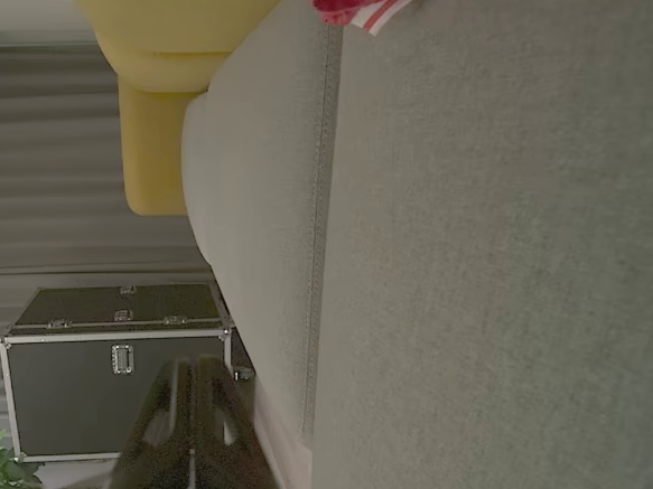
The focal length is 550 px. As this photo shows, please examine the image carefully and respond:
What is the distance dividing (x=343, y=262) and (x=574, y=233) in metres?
0.191

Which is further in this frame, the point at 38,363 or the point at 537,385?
the point at 38,363

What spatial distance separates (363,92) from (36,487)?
3.626m

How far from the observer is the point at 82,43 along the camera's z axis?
10.506 feet

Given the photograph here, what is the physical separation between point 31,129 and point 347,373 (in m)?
3.487

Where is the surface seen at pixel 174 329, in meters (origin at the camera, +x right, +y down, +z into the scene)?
(-0.736, 0.407, 2.620)

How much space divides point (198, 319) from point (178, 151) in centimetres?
84.8

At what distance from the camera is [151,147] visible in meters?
2.638

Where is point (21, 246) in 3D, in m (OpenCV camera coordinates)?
(-1.962, -0.021, 3.312)

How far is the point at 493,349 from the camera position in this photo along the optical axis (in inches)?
7.84

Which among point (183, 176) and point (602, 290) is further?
point (183, 176)

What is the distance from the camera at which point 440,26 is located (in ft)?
0.807

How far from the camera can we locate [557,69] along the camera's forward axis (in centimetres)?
18.2

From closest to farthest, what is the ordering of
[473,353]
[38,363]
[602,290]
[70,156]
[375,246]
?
1. [602,290]
2. [473,353]
3. [375,246]
4. [38,363]
5. [70,156]

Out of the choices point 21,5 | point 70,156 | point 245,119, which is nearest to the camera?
point 245,119

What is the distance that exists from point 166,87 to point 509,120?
225.0 centimetres

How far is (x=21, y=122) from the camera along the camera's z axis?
318.4 cm

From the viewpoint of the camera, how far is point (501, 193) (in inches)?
7.94

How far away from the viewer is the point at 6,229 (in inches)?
128.57

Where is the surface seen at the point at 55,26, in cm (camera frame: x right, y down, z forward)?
(-133.0, -109.9, 268.1)

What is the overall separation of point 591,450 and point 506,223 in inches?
2.90

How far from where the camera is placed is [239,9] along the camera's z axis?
90.2 cm

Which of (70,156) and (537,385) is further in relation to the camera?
(70,156)
